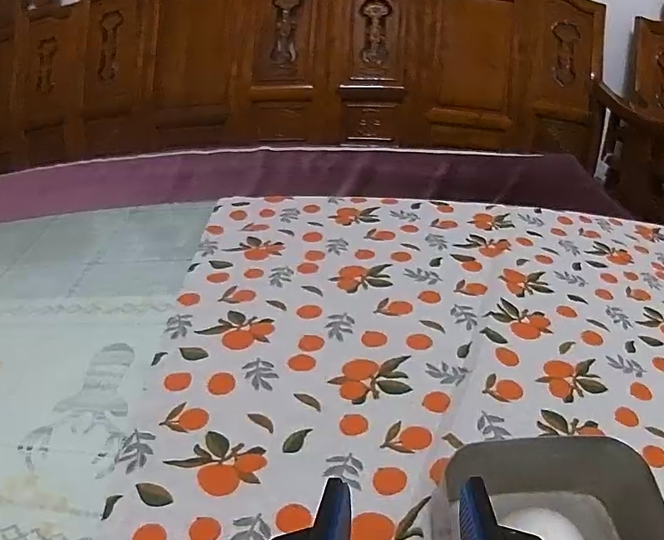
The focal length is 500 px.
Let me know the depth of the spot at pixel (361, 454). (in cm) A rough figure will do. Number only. 31
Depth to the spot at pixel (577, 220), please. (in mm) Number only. 624
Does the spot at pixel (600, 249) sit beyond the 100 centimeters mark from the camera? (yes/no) No
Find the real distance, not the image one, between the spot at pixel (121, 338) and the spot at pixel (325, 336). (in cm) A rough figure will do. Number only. 18
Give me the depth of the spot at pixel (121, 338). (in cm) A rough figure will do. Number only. 42
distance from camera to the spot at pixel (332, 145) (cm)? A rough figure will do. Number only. 122
